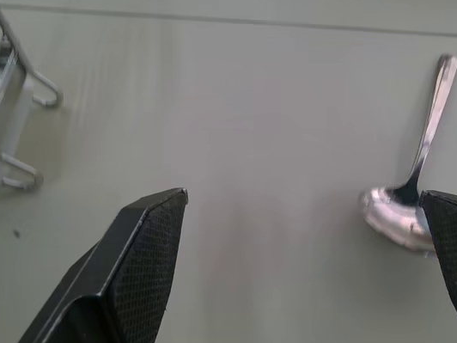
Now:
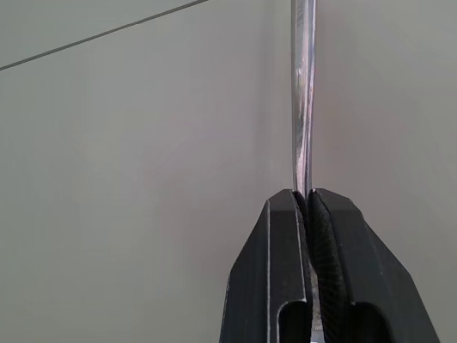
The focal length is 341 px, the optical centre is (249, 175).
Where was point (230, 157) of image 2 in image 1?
[331, 125]
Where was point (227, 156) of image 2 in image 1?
[329, 123]
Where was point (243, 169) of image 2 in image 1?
[338, 132]
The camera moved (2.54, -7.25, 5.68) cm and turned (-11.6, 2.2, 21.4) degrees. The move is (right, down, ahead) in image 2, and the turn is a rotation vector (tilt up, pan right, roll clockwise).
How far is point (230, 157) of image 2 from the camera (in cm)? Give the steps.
Match in image 1: (331, 125)
Lens distortion: small
Without the rotation = (331, 125) rotated by (11.6, -2.2, -21.4) degrees = (284, 27)
Disparity in y = 27 − 157 = -130 px
Pixels from centre = 27 − 175 = -148 px
Depth = (focal length × move down − pixels from centre × move ahead) ÷ disparity = (341 × (-7.25) − (-148) × 5.68) ÷ (-130) = (-2472.25 − (-840.64)) ÷ (-130) = -1631.61 ÷ (-130) = 12.6 cm
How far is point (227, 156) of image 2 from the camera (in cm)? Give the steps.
Match in image 1: (329, 123)
Lens distortion: small
Without the rotation = (329, 123) rotated by (11.6, -2.2, -21.4) degrees = (281, 26)
Disparity in y = 26 − 156 = -130 px
Pixels from centre = 26 − 175 = -149 px
Depth = (focal length × move down − pixels from centre × move ahead) ÷ disparity = (341 × (-7.25) − (-149) × 5.68) ÷ (-130) = (-2472.25 − (-846.32)) ÷ (-130) = -1625.93 ÷ (-130) = 12.5 cm
